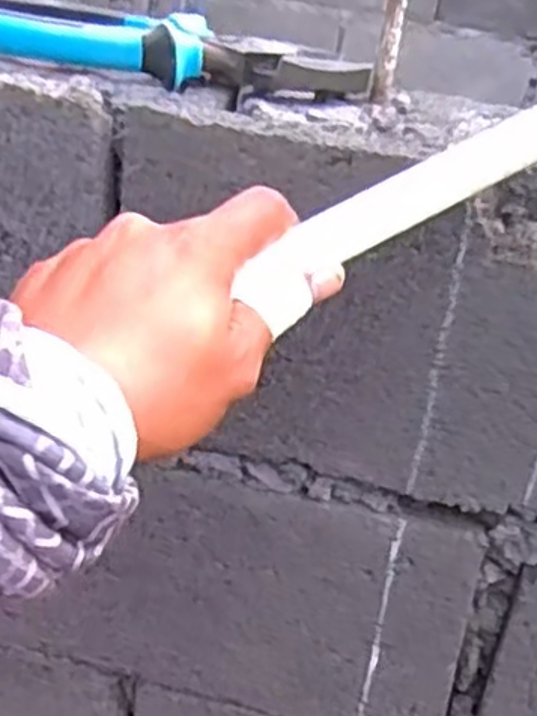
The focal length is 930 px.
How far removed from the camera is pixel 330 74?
494 mm

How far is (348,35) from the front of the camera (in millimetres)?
2104

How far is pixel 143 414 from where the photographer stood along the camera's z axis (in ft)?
1.02

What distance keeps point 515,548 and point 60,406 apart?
0.33 meters

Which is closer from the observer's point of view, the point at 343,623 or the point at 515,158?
the point at 515,158

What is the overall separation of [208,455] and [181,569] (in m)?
0.09

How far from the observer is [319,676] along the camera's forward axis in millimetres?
598

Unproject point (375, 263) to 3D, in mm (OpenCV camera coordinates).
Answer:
(53, -45, 468)

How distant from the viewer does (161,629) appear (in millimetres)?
621

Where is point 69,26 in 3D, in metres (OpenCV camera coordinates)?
(-0.099, -0.165, 0.499)

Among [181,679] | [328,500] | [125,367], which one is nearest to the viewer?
[125,367]

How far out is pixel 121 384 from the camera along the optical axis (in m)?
0.30

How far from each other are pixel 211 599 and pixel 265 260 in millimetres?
300

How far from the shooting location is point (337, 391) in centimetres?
50.4

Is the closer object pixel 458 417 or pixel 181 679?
pixel 458 417

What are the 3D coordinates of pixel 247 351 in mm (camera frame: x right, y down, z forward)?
(-7, -2, 339)

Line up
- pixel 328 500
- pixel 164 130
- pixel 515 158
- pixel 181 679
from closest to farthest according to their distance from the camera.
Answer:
1. pixel 515 158
2. pixel 164 130
3. pixel 328 500
4. pixel 181 679

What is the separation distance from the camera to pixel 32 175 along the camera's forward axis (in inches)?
19.46

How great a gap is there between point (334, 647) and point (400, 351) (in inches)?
8.57

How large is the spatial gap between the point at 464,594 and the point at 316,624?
3.91 inches

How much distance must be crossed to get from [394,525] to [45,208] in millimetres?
257

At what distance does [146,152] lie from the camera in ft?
1.55

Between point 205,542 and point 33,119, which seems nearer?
point 33,119
